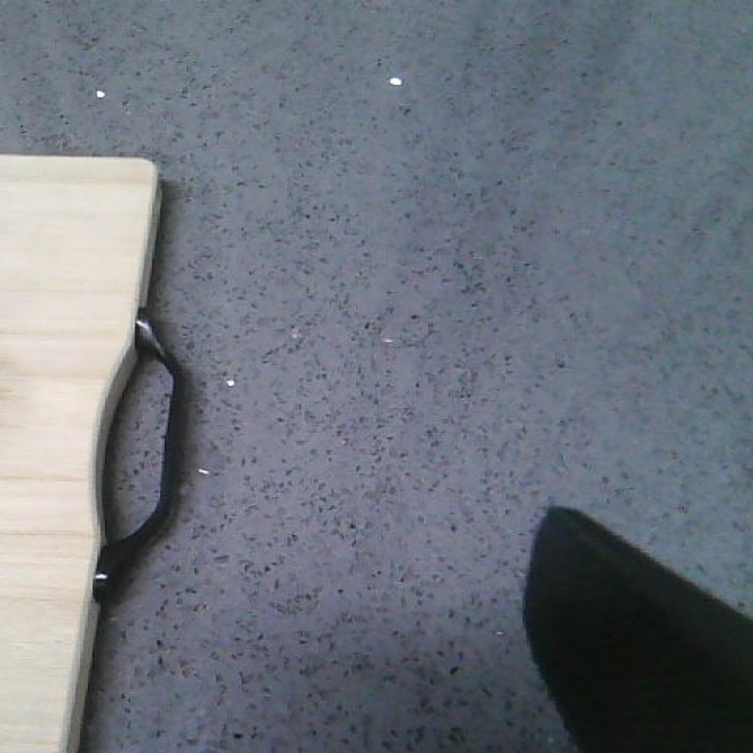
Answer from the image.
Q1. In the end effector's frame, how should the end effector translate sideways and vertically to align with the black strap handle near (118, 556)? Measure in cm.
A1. Move 4.7 cm to the left and 7.8 cm down.

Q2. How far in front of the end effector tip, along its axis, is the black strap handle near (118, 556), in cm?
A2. About 11.6 cm, forward only.

